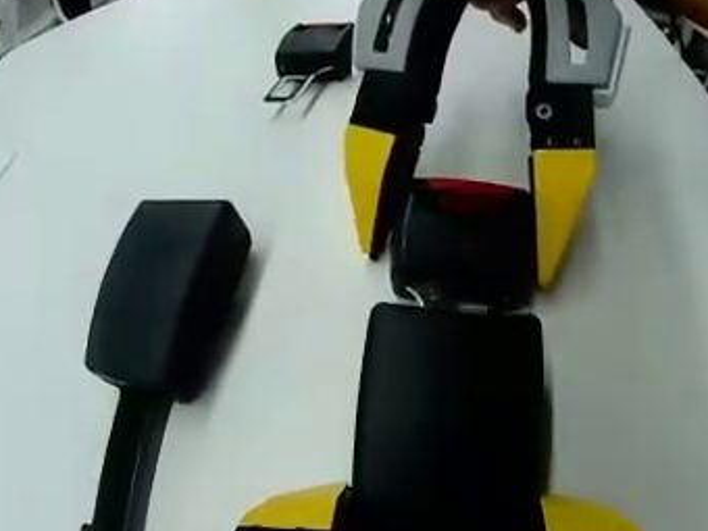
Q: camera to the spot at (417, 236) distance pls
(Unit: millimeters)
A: Around 144 mm.
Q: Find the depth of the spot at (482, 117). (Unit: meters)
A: It's about 0.218 m away.
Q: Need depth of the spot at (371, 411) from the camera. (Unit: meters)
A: Close to 0.102 m.
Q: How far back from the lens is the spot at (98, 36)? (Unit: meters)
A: Depth: 0.468 m.
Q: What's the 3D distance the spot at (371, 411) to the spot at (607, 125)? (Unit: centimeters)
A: 20.3 cm or so.
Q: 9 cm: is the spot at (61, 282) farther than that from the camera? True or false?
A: True
